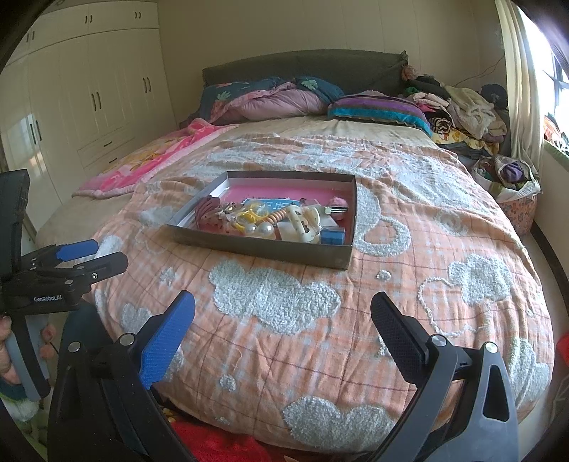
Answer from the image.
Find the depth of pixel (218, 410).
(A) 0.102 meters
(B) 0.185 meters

(B)

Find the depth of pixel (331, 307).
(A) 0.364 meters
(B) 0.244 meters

(B)

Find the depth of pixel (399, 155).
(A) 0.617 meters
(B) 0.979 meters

(A)

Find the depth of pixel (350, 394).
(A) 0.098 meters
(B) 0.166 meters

(B)

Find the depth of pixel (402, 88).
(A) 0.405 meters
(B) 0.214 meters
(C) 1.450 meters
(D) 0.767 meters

(C)

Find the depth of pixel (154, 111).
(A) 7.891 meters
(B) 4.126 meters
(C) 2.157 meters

(C)

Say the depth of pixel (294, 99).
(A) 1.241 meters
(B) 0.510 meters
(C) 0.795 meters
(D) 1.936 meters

(A)

